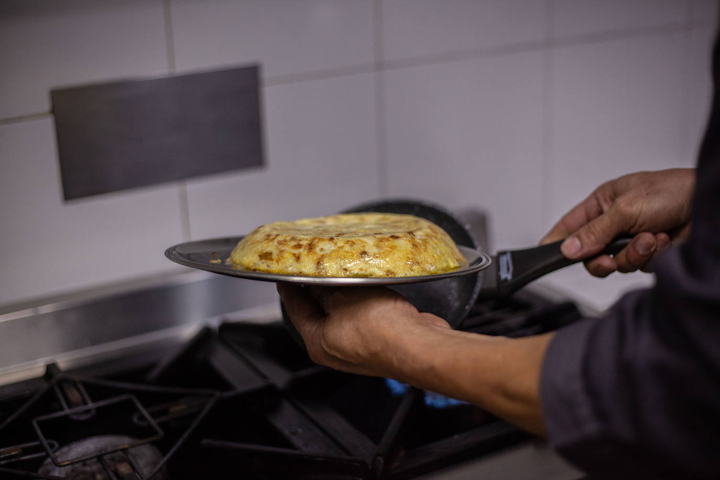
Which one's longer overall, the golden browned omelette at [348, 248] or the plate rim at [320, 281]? plate rim
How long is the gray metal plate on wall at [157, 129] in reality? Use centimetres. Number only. 26
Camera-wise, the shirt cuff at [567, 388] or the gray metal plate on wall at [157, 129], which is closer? shirt cuff
